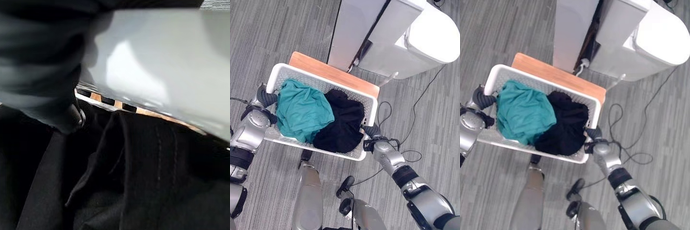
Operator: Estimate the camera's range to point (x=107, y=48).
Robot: ~6.8 cm.
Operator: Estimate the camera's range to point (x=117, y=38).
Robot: ~6.5 cm.
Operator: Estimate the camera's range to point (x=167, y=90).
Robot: ~6.3 cm.
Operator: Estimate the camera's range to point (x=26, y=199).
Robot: ~9.0 cm.
